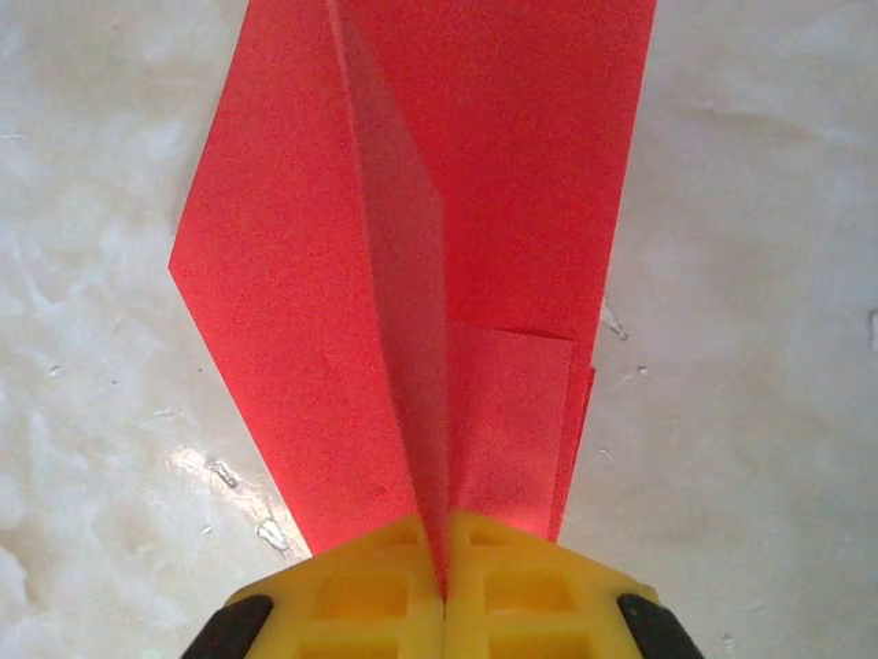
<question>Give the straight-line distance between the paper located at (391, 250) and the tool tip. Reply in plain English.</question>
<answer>The gap from the gripper tips to the paper located at (391, 250) is around 0.058 metres.</answer>
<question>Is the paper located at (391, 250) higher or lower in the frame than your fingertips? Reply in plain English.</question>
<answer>In the frame, the paper located at (391, 250) appears higher than the fingertips.</answer>
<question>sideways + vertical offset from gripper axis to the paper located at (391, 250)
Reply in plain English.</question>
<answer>To line the gripper up with the paper located at (391, 250) in its own frame, it should move 0.010 metres left and 0.039 metres up.</answer>
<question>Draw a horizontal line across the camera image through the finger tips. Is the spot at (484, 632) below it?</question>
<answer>Yes.</answer>
